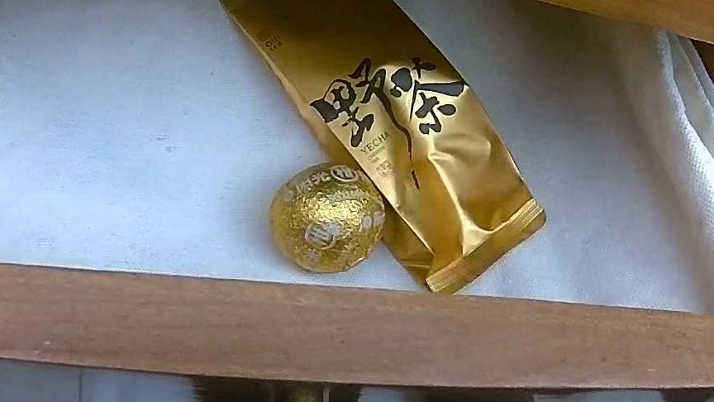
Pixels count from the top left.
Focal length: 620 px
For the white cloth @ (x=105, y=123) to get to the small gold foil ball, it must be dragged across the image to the right.
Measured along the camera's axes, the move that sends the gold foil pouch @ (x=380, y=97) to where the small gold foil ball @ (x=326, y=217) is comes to 1.9 cm to the left, 4.3 cm down and 1.0 cm back.
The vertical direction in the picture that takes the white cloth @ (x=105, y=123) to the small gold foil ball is down.
